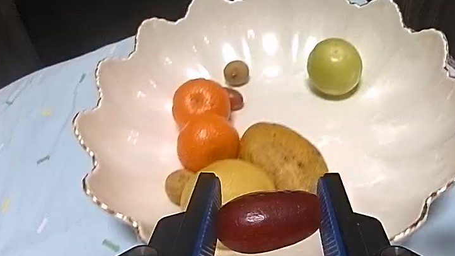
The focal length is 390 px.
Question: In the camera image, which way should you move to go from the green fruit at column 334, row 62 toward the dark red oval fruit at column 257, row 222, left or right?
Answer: left

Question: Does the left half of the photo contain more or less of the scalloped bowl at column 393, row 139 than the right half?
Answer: less

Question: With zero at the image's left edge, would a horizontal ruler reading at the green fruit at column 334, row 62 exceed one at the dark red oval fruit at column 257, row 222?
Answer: yes

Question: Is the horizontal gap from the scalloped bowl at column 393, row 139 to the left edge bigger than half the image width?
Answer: yes

